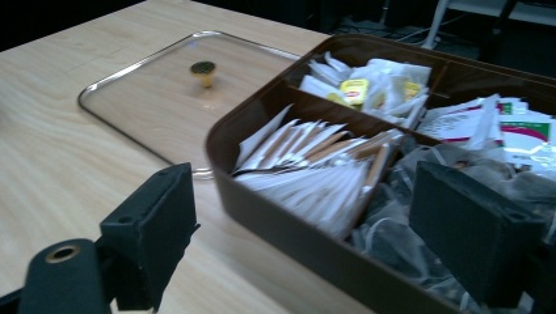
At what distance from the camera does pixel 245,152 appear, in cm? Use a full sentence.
Along the camera's viewing axis, pixel 245,152 is 23.7 centimetres out.
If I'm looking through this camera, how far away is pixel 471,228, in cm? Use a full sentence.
The distance between the lens and pixel 471,228 is 7.2 centimetres.
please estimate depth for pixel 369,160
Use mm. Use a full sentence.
Pixel 369,160 sits 207 millimetres from the camera.
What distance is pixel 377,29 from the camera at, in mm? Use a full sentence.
Pixel 377,29 appears at a camera distance of 1914 millimetres.
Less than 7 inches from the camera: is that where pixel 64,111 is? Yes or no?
No.
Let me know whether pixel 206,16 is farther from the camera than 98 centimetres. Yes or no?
No.
